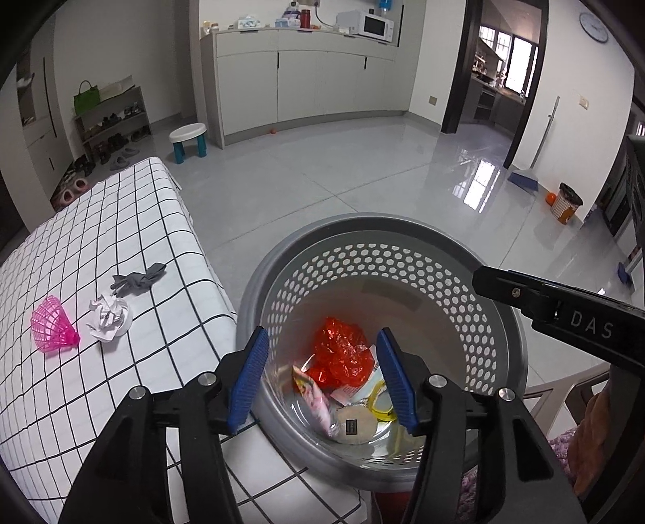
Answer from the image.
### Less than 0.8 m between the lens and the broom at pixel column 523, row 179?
No.

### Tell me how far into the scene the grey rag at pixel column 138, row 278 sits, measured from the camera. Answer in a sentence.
From the look of it, the grey rag at pixel column 138, row 278 is 0.199 m from the camera.

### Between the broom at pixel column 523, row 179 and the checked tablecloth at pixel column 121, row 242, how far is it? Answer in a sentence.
The actual distance between the checked tablecloth at pixel column 121, row 242 and the broom at pixel column 523, row 179 is close to 2.406 m.

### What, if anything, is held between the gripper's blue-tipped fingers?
Nothing appears to be gripped; the fingers are open.

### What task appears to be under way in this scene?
Scattered bits of rubbish seem to be getting cleared into a bin.

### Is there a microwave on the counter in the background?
Yes, there is.

